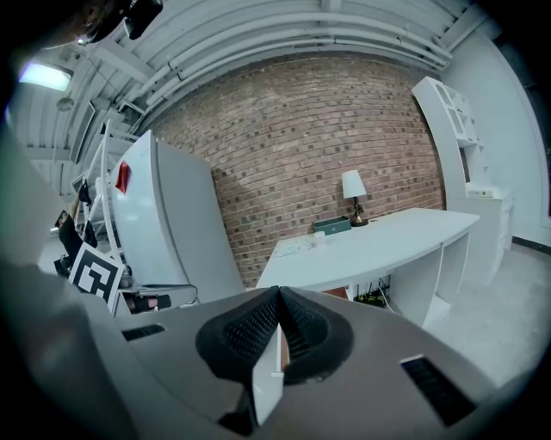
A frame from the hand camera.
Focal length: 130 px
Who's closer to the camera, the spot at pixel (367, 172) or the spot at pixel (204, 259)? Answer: The spot at pixel (204, 259)
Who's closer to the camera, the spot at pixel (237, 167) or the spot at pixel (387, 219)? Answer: The spot at pixel (387, 219)
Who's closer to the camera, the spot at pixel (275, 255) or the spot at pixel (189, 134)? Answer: The spot at pixel (275, 255)
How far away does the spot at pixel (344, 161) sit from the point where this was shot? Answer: 94.9 centimeters
